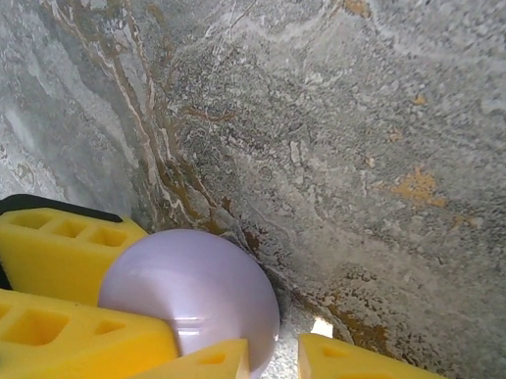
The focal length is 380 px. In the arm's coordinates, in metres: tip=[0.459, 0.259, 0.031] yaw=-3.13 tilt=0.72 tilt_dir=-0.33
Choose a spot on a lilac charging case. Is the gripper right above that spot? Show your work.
Lilac charging case: at (189, 286)
Where the gripper would land: (279, 348)
Error right in the picture ≈ -0.016 m
Error up in the picture ≈ 0.017 m
Picture right, in the arm's axes = (cos(yaw), sin(yaw)) = (cos(-3.13), sin(-3.13)) = (-1.000, -0.012)
Picture up, in the arm's axes = (-sin(yaw), cos(yaw)) = (0.012, -1.000)
Move = error right · picture right + error up · picture up = -0.016 · (-1.000, -0.012) + 0.017 · (0.012, -1.000) = (0.016, -0.017) m
Target = tip + move = (0.459, 0.259) + (0.016, -0.017) = (0.475, 0.242) m
Distance to move = √(0.016² + (-0.017)²) = 0.023 m
Lined up (within 0.02 m)? 0.023 ≥ 0.02, so no
